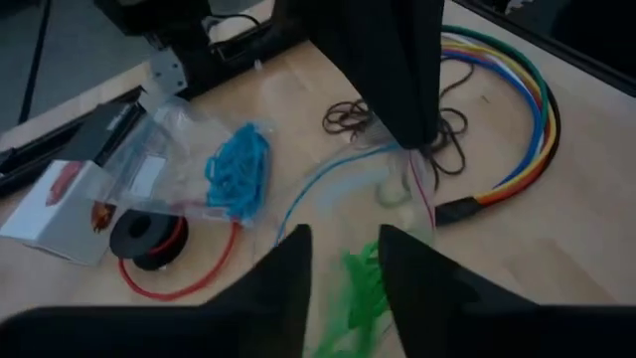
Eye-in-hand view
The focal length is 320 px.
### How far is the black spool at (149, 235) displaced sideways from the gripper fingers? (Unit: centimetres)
17.7cm left

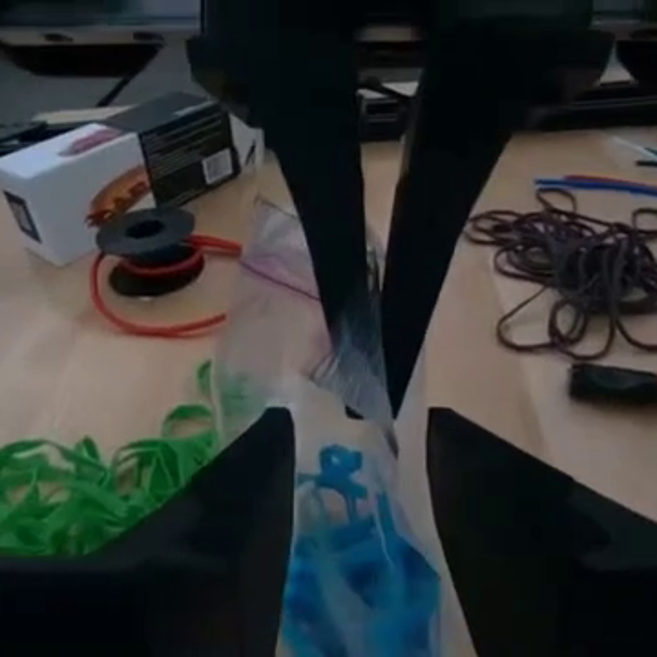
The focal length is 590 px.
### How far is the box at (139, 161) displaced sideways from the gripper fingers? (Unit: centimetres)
14.5cm left

